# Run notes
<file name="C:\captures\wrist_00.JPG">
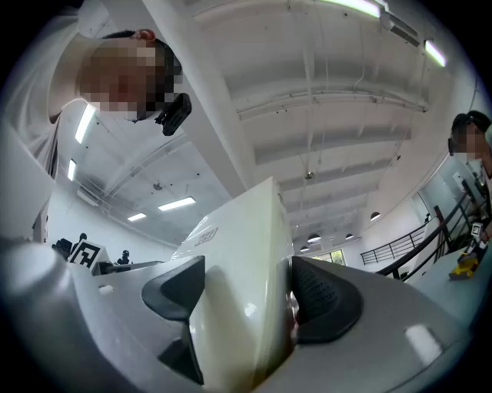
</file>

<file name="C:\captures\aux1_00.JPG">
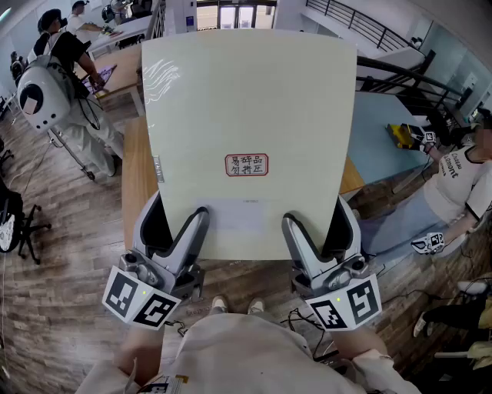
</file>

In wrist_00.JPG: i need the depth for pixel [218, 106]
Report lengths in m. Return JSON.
{"answer_m": 0.94}

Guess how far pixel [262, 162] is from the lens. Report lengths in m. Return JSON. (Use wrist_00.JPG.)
{"answer_m": 2.66}

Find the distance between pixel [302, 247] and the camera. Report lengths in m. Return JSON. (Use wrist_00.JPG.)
{"answer_m": 5.82}

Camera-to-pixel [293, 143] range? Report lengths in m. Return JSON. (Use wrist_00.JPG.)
{"answer_m": 2.41}

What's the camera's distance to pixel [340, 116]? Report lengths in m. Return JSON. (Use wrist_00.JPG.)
{"answer_m": 1.79}

